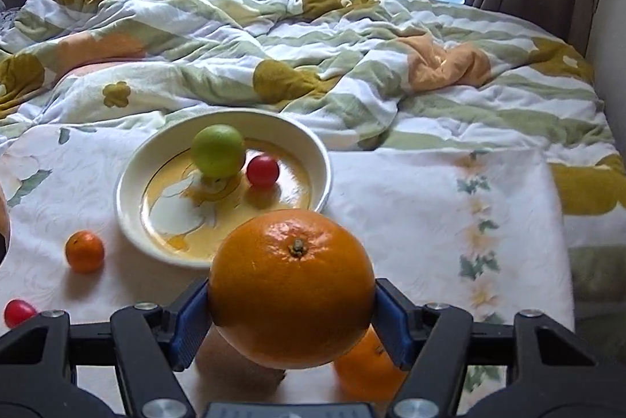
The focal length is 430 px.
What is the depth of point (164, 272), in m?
0.340
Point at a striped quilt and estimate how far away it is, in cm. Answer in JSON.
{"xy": [99, 47], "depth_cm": 92.8}
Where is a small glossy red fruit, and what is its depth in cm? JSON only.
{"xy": [261, 172], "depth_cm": 38.4}
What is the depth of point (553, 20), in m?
1.136
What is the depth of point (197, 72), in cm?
84.1
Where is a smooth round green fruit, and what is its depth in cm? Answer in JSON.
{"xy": [217, 151], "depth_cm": 38.0}
